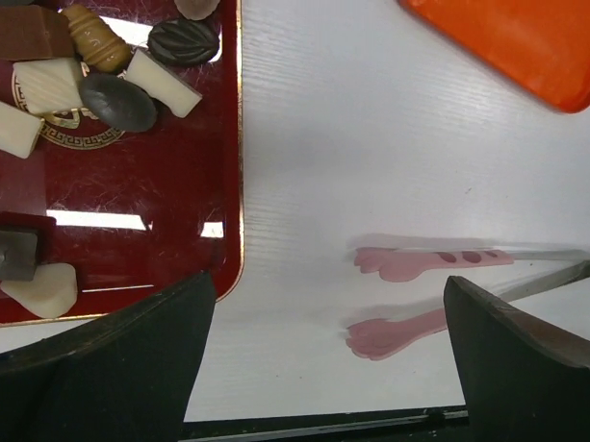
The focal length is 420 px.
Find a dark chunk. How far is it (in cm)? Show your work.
Pixel: (2, 244)
Opposite edges: (2, 280), (4, 226)
Span in the image = sqrt((4 - 2)^2 + (280 - 226)^2) = 54 px
True span ≈ 2.8 cm
Distance = focal length * true span / span in the image = 420 * 2.8 / 54 = 21.8 cm
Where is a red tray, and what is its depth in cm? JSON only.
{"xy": [129, 197], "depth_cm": 23.6}
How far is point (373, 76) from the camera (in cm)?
26.4
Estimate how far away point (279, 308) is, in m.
0.290
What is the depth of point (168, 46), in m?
0.207
